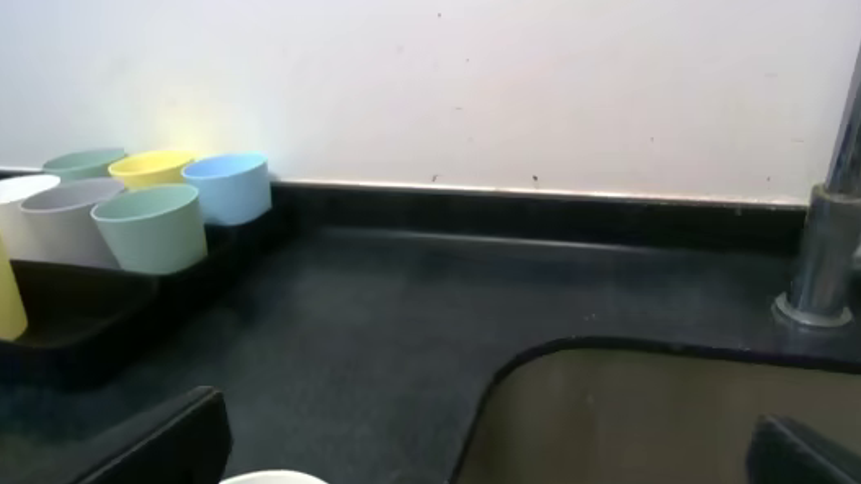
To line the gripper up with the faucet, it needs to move 23.7 cm to the right.
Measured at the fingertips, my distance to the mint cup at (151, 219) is 41.1 cm.
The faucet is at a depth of 36.5 cm.
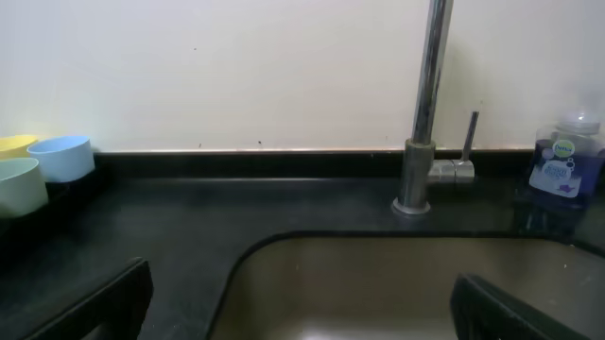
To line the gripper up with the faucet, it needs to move 15.7 cm to the right.
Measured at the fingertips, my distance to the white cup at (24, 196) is 44.0 cm.
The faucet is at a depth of 40.2 cm.
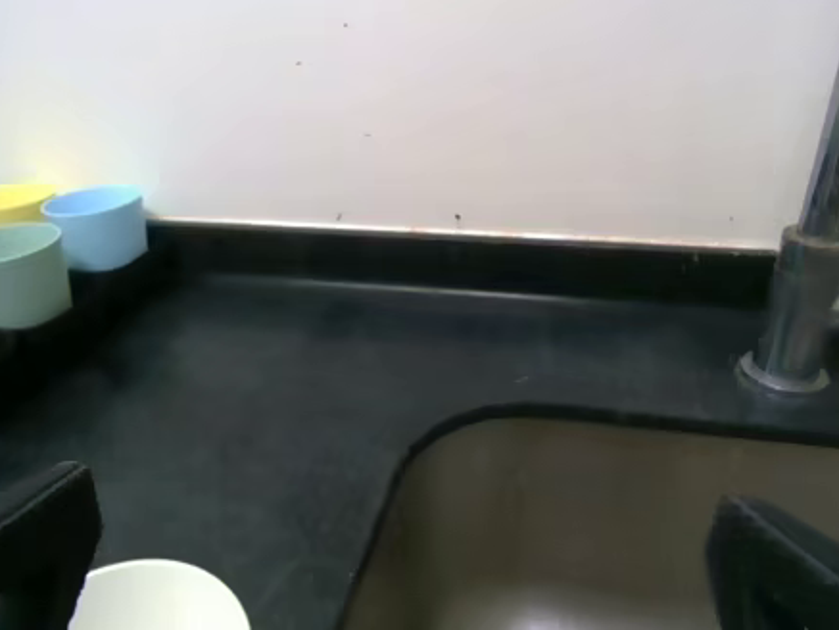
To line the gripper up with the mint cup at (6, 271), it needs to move 26.7 cm to the left.
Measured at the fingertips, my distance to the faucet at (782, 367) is 37.7 cm.
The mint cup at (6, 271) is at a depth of 41.2 cm.
